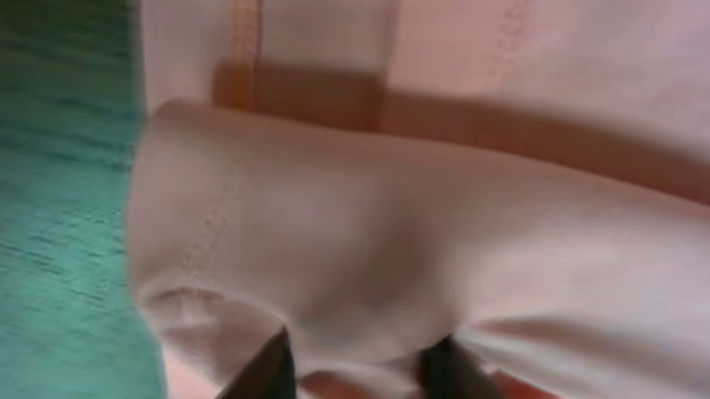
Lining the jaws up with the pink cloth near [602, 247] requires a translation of 4.1 cm right and 2.9 cm up.
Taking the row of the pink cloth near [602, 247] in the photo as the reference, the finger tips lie below it.
